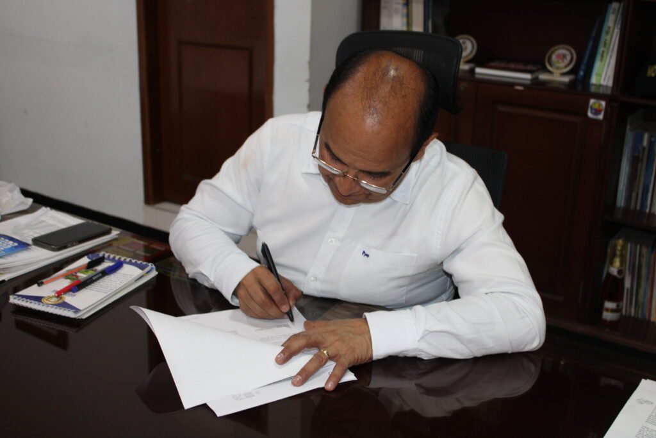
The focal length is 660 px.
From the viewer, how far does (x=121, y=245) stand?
172 centimetres

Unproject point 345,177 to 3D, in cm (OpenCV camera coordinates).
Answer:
(4, -8, 137)

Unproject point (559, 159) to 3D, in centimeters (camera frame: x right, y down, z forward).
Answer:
(96, -25, 275)

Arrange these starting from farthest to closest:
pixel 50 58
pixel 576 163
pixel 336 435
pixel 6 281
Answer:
pixel 50 58 > pixel 576 163 > pixel 6 281 > pixel 336 435

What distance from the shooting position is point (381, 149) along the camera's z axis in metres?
1.30

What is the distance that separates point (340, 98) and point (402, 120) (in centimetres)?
13

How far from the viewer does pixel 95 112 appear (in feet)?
13.0

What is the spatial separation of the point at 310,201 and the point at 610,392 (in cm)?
81

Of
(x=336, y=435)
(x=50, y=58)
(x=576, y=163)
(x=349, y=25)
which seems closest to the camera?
(x=336, y=435)

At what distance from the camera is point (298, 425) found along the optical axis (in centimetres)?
107

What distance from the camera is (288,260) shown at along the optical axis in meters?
1.70

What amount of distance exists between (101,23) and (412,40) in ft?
8.93

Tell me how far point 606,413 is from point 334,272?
69 centimetres

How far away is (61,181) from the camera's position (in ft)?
14.1

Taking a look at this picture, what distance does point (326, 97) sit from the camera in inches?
54.2

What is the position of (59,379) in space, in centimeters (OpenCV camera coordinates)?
(-47, 28, 115)

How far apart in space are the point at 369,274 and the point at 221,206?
44cm

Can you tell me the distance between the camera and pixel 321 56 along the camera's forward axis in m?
3.14

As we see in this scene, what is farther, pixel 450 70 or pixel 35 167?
pixel 35 167

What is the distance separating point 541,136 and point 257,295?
70.7 inches

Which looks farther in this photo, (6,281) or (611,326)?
(611,326)

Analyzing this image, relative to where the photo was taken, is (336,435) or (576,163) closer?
(336,435)

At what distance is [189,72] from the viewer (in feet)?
12.1
